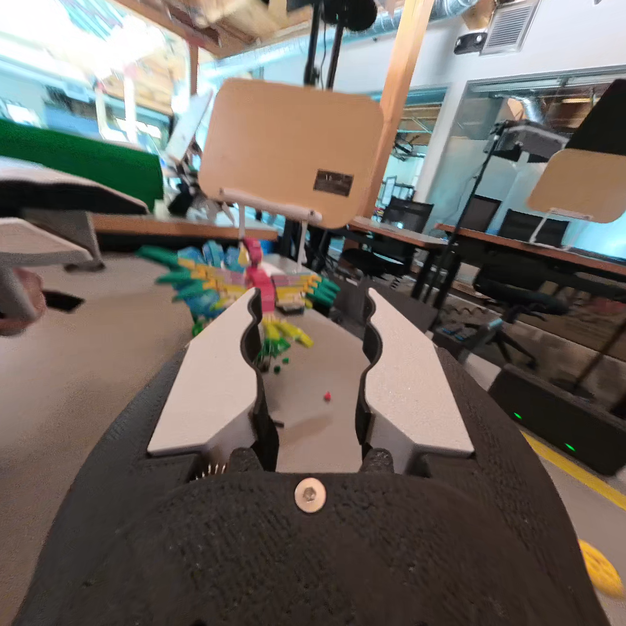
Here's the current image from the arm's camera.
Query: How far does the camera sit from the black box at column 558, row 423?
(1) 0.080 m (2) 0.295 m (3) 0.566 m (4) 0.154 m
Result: 2
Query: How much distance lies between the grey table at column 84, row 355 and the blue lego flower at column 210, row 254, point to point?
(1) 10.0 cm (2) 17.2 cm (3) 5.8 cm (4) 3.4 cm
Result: 2
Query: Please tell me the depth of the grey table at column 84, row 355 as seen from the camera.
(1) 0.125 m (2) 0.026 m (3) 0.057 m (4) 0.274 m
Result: 4
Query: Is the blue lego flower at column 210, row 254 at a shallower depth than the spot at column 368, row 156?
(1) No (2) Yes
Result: 2
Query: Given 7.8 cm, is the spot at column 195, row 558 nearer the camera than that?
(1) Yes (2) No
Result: 1
